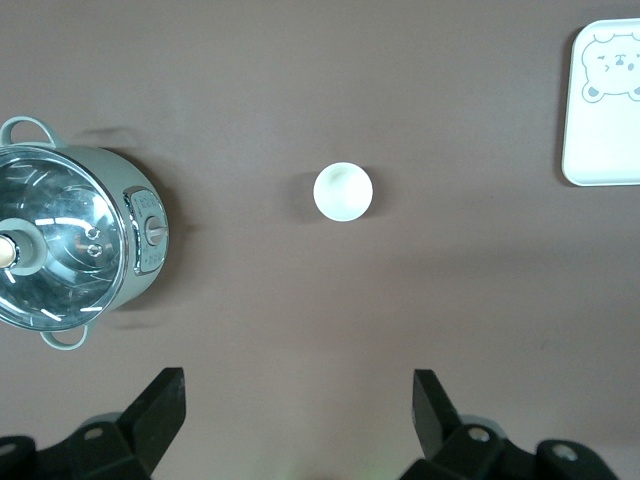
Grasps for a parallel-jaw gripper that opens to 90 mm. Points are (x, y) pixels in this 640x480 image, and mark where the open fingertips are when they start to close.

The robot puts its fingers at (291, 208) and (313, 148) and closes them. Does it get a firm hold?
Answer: No

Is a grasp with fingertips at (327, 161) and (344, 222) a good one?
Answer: Yes

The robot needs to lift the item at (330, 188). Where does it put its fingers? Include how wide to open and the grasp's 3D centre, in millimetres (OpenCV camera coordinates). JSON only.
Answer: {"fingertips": [[312, 195], [370, 175]], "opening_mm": 89, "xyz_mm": [26, -84, 559]}

